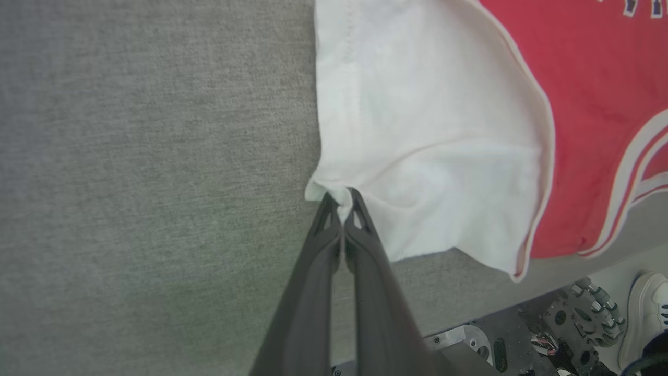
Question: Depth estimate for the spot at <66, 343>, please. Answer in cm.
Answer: Approximately 9.8 cm

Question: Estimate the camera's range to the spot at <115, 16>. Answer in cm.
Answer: Approximately 8.9 cm

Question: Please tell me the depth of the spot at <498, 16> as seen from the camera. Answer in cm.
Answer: Approximately 11.9 cm

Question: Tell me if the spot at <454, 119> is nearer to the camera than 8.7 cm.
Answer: No

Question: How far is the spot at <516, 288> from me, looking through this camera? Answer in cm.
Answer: Approximately 15.2 cm

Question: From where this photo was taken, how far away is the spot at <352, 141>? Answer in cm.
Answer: Approximately 10.8 cm

